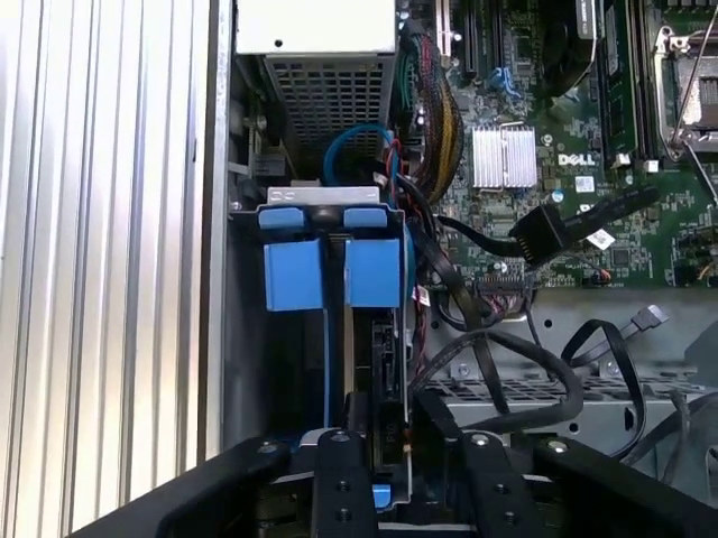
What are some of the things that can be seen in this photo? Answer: circuit board, cables, heatsink, blue tabs, gripper
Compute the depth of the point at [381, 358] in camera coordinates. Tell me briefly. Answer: Roughly 17.3 centimetres from the viewpoint.
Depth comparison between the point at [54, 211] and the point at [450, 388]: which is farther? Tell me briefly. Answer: The point at [54, 211] is the farther one.
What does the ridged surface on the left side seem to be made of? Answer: metal
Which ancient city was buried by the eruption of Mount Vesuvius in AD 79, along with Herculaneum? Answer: Pompeii
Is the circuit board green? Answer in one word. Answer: Yes
